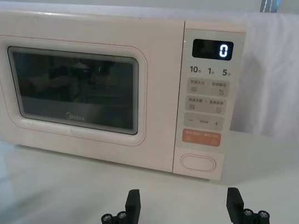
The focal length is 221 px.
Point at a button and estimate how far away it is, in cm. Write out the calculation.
Location: (197, 162)
Edges: (181, 160), (215, 165)
Apparent size = sqrt((215 - 181)^2 + (165 - 160)^2) = 34 px
Actual size ≈ 5.6 cm
Depth = focal length * actual size / apparent size = 221 * 5.6 / 34 = 36.4 cm
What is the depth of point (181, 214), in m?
0.309
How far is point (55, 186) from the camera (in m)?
0.340
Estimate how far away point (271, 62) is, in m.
0.577
